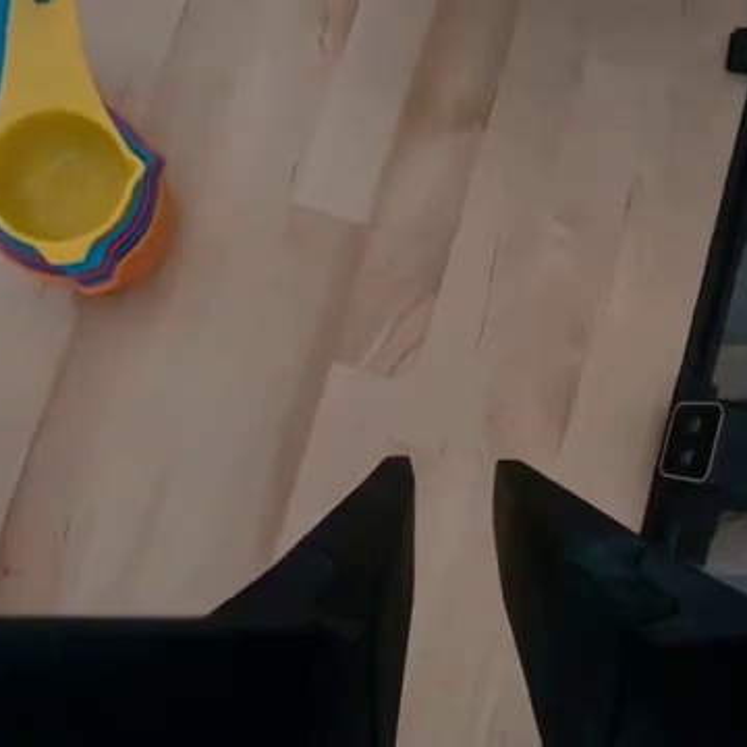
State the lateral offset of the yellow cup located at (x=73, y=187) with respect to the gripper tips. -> 0.168 m left.
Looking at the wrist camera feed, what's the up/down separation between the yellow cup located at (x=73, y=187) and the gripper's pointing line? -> 0.033 m up.
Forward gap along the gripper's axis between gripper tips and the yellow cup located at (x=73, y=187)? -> Approximately 0.234 m.
